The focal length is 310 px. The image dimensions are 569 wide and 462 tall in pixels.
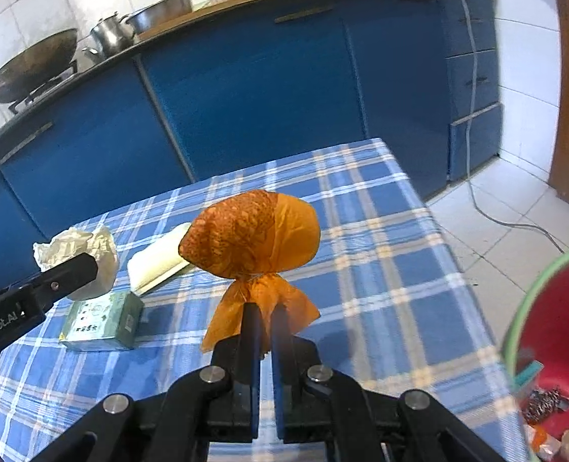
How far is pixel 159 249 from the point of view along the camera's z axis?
312 mm

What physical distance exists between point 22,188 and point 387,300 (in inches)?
27.90

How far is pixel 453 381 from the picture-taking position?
0.520 feet

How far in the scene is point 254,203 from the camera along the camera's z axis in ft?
0.40

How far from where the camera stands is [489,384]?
0.15 metres

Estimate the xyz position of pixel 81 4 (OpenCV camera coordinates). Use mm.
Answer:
(-661, -769, 666)

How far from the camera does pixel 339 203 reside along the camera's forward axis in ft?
1.07

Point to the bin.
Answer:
(536,303)

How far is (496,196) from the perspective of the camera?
3.326 ft

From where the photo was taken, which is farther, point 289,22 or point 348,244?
point 289,22

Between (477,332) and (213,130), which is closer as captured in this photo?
(477,332)

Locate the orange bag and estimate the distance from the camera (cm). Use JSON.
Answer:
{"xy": [252, 240], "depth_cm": 11.8}

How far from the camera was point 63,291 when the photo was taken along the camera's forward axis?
0.447 ft

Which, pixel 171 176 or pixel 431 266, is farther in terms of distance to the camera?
pixel 171 176

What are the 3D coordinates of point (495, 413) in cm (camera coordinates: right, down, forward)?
(12.9, 10.8, 13.1)

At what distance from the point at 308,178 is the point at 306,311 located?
263 millimetres

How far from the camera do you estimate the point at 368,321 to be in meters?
0.21

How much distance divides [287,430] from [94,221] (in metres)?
0.54

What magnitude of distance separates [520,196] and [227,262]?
1301 millimetres

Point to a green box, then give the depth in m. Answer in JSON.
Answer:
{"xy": [103, 321], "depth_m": 0.248}
